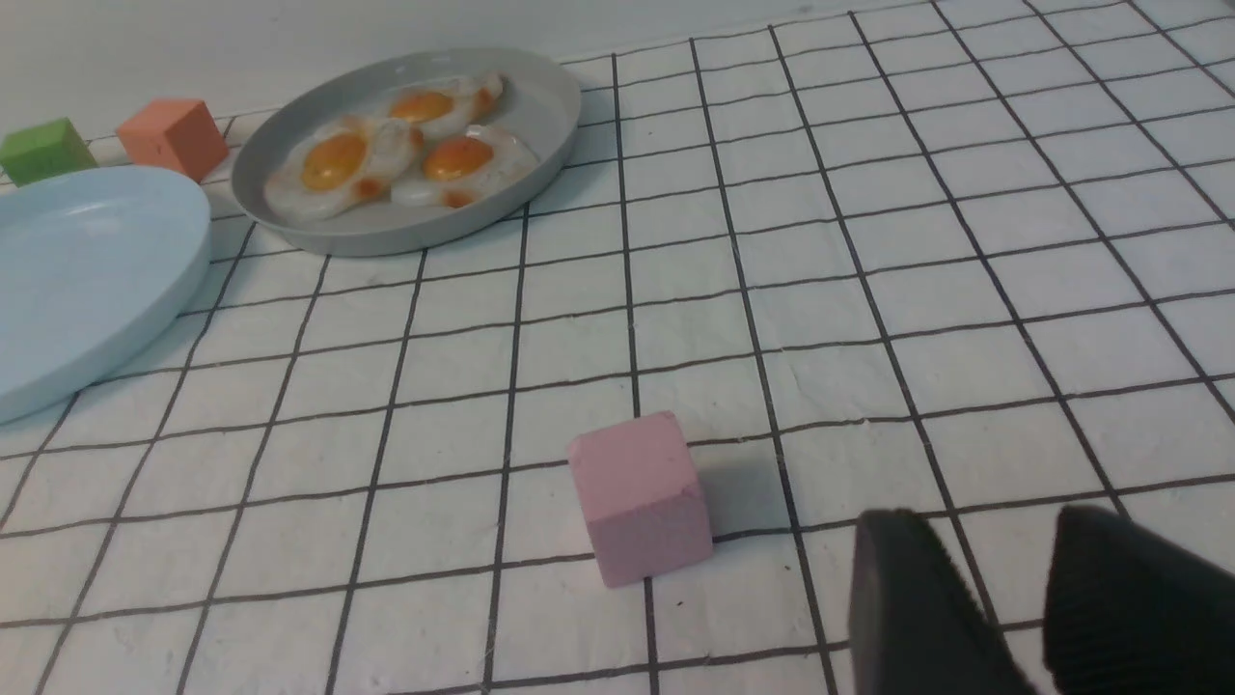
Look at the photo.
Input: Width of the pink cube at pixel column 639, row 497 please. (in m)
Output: Roughly 0.034 m.
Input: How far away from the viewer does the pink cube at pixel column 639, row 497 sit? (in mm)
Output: Roughly 249 mm.
